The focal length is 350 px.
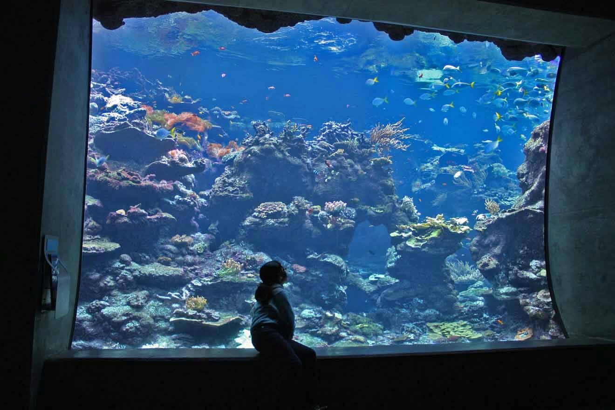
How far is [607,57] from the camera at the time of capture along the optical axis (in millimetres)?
3490

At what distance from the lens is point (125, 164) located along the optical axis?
15.9 metres

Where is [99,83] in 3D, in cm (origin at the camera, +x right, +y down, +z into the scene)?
(-1412, -829, 2353)

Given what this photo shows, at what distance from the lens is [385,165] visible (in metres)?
17.4

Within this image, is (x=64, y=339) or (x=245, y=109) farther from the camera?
(x=245, y=109)

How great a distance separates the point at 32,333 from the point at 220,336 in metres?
7.83

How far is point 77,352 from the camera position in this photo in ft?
8.00

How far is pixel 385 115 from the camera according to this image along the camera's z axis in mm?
39406

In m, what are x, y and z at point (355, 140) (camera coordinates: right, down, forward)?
(2.57, -3.50, 18.61)

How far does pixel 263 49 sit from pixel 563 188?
3485 cm

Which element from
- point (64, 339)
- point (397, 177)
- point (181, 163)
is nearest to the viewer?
point (64, 339)

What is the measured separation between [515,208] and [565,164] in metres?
9.88

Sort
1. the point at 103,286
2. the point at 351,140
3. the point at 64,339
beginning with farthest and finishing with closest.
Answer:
the point at 351,140 → the point at 103,286 → the point at 64,339

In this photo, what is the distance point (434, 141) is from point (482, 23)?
41.6 m

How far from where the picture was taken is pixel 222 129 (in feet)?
92.8

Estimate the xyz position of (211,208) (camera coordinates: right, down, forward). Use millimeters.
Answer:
(-4381, 139, 15828)

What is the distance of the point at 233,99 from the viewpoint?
38344 millimetres

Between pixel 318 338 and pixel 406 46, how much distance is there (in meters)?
28.7

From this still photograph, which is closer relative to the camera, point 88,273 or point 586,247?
point 586,247

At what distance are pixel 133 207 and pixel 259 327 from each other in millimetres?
11924

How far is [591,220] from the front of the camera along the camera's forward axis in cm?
357

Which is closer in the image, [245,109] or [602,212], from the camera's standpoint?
[602,212]

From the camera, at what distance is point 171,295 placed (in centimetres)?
1124
